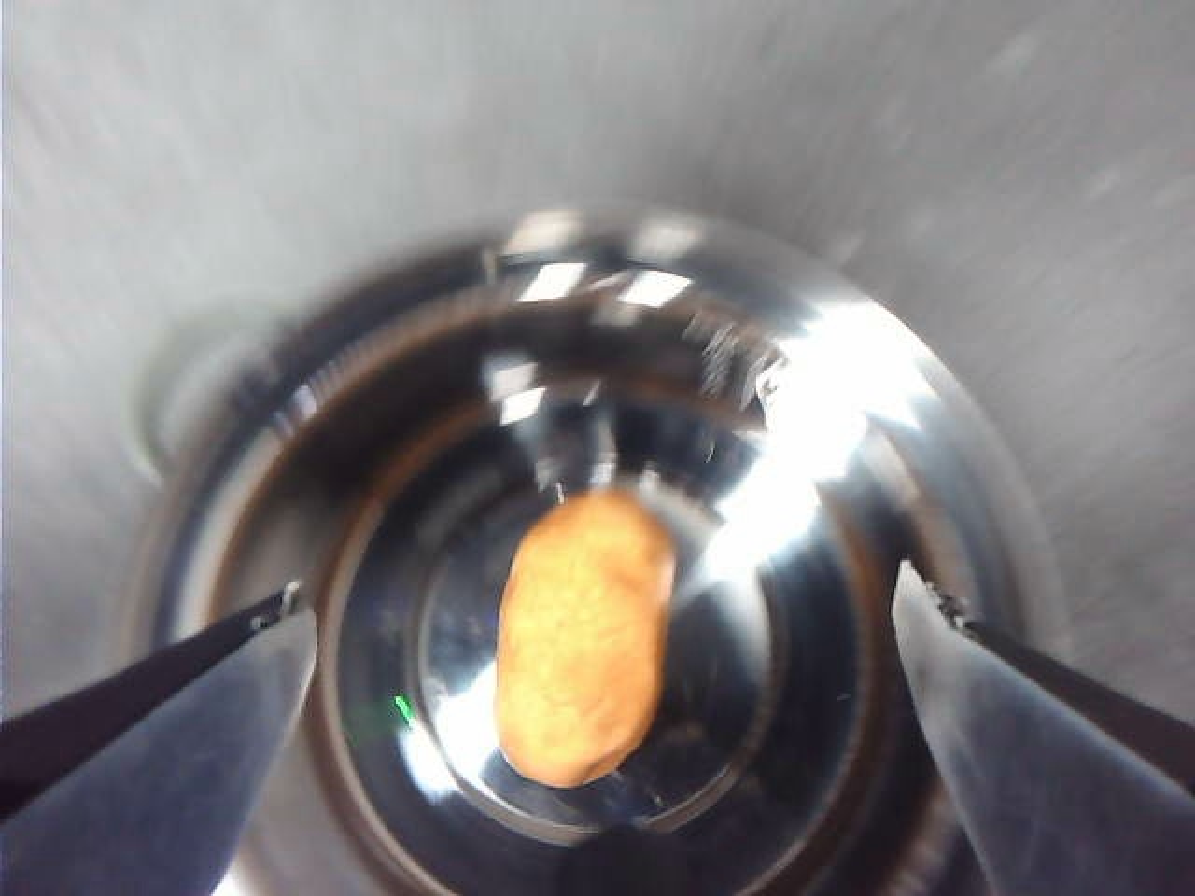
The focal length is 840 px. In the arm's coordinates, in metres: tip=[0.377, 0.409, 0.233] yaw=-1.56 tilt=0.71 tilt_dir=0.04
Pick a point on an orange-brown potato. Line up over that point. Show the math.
Orange-brown potato: pixel (581, 635)
Where the gripper would land: (615, 667)
Offset right in the picture ≈ -0.010 m
Offset up in the picture ≈ 0.008 m
Picture right, in the arm's axes = (cos(yaw), sin(yaw)) = (cos(-1.56), sin(-1.56)) = (0.011, -1.000)
Picture up, in the arm's axes = (-sin(yaw), cos(yaw)) = (1.000, 0.011)
Move = offset right × picture right + offset up × picture up = -0.010 × (0.011, -1.000) + 0.008 × (1.000, 0.011) = (0.008, 0.010) m
New position = tip + move = (0.377, 0.409) + (0.008, 0.010) = (0.385, 0.419) m
Length of the move = √(0.008² + 0.010²) = 0.013 m
Lined up before moving (within 0.02 m)? 0.013 < 0.02, so yes
